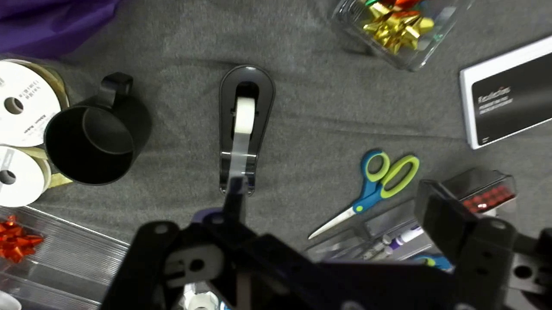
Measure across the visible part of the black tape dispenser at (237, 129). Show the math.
Physical size ≈ 5.6 cm
Edge pixels: (218, 129), (265, 129)
Size in the image = 265 − 218 = 47 px
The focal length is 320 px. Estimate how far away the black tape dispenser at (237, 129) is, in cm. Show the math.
Depth = focal length × physical size ÷ size in the image = 320 × 5.6 ÷ 47 = 38.1 cm
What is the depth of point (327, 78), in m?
0.425
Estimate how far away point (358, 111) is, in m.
0.448
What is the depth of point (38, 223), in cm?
44.3
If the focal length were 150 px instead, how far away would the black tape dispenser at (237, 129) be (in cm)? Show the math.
Depth = focal length × physical size ÷ size in the image = 150 × 5.6 ÷ 47 = 17.9 cm
